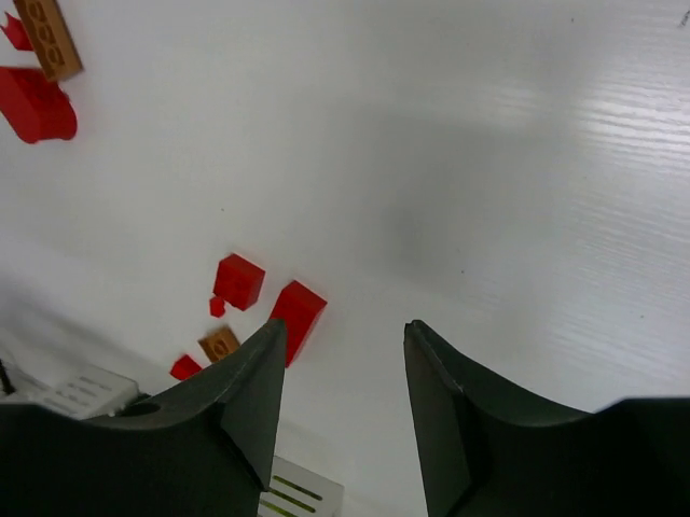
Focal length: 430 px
the small cube @ (298, 307) horizontal side vs hand = left
the small cube @ (298, 307) approach depth from the gripper tips = 9.8 centimeters
